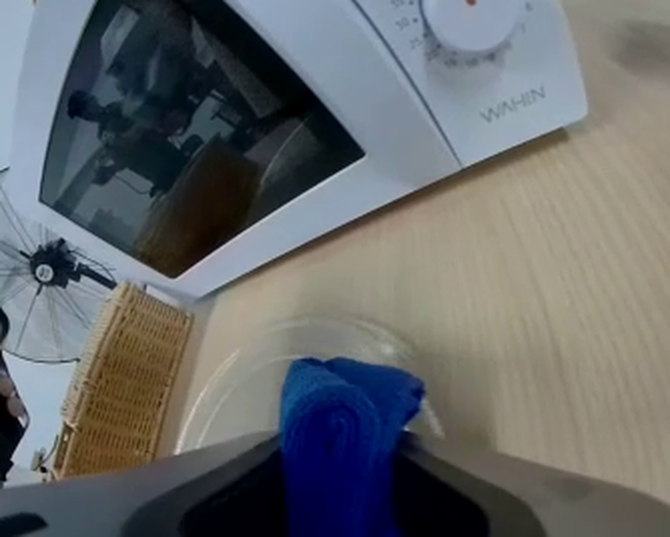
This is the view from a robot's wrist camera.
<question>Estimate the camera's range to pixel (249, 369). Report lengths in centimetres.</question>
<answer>23.5 cm.</answer>
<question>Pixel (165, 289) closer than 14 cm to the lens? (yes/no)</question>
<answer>No.</answer>
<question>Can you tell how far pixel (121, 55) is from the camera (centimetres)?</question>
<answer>12.8 cm.</answer>
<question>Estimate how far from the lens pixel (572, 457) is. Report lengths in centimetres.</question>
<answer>8.3 cm.</answer>
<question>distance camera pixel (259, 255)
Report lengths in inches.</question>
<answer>10.6 in.</answer>
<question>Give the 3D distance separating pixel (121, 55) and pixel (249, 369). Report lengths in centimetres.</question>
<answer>23.1 cm.</answer>
